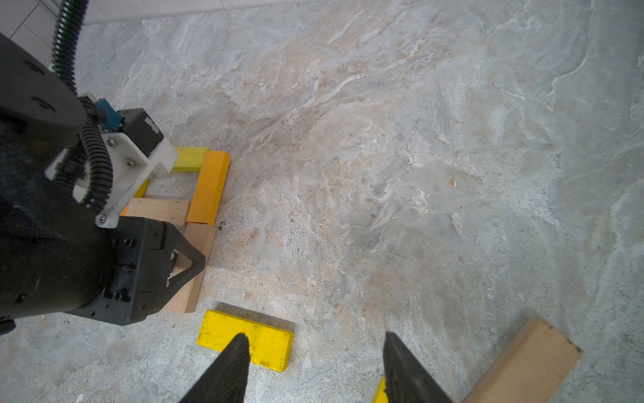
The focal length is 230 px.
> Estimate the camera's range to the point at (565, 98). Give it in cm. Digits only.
24.4
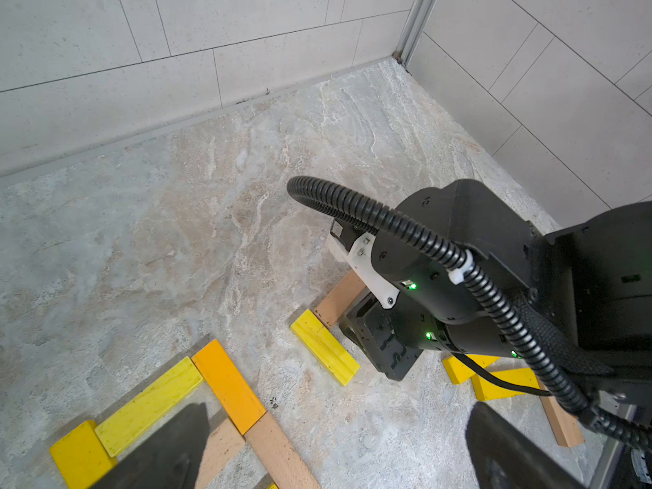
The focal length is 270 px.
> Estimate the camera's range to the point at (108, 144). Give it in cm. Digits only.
38.1
